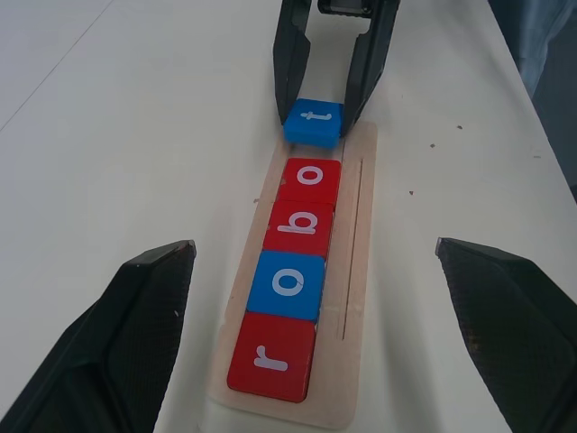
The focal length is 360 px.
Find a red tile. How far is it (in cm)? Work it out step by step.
Pixel: (271, 361)
Edge pixels: (264, 395), (280, 316)
Span in the image = √((280 − 264)² + (395 − 316)²) = 81 px
Actual span ≈ 2.8 cm
Distance = focal length × actual span ÷ span in the image = 360 × 2.8 ÷ 81 = 12.4 cm
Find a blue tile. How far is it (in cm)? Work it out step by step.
Pixel: (287, 283)
Edge pixels: (253, 279), (321, 289)
Span in the image = √((321 − 253)² + (289 − 279)²) = 69 px
Actual span ≈ 2.8 cm
Distance = focal length × actual span ÷ span in the image = 360 × 2.8 ÷ 69 = 14.6 cm
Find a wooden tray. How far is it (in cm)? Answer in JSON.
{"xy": [329, 405], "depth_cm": 12.8}
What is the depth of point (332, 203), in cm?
16.8
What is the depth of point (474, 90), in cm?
23.7
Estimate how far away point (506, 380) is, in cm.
7.3
